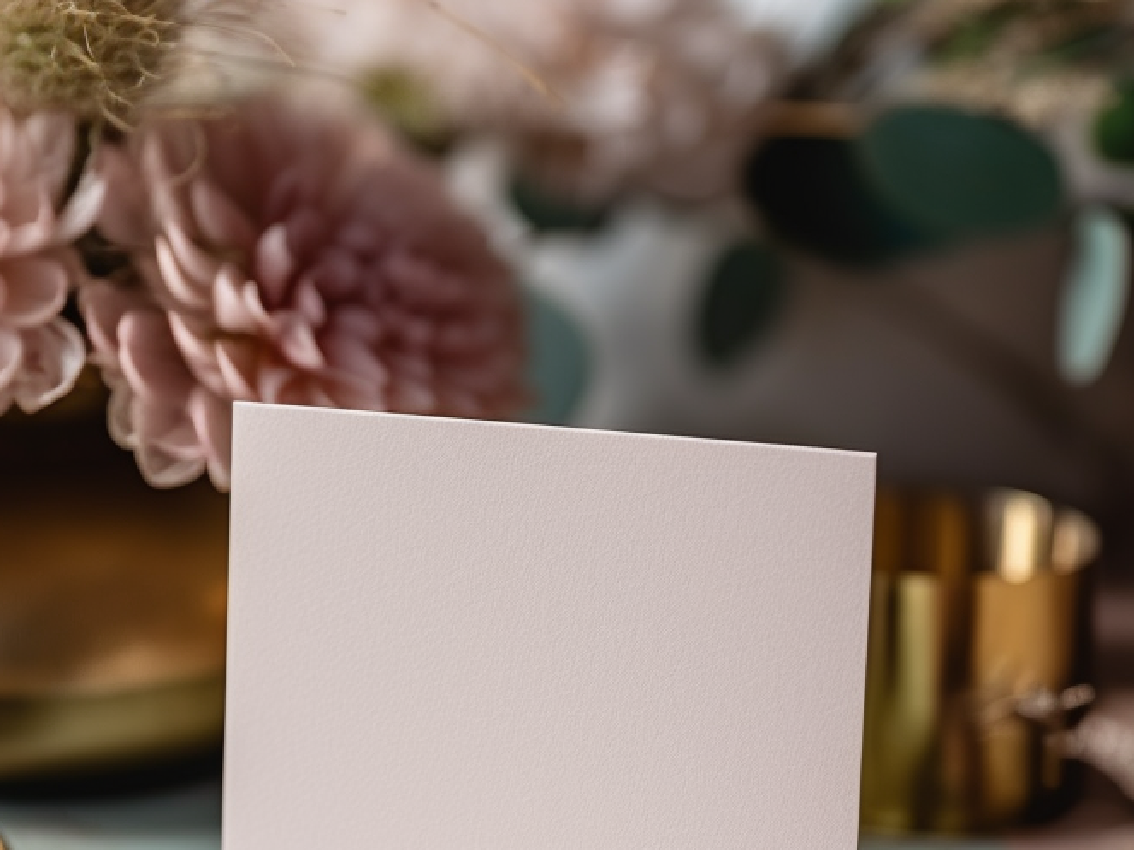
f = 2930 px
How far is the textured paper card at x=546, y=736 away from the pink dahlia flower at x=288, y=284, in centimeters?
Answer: roughly 13.1 centimeters
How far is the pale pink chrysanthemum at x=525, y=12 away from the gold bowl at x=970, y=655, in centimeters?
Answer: roughly 24.0 centimeters
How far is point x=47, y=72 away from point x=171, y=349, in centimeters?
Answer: roughly 6.1 centimeters
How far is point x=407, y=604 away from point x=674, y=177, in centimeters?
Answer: roughly 30.0 centimeters
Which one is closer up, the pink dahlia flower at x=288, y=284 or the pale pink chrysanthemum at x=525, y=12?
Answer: The pink dahlia flower is in front.
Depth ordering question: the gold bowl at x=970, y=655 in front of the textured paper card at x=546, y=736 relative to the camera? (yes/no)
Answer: No.
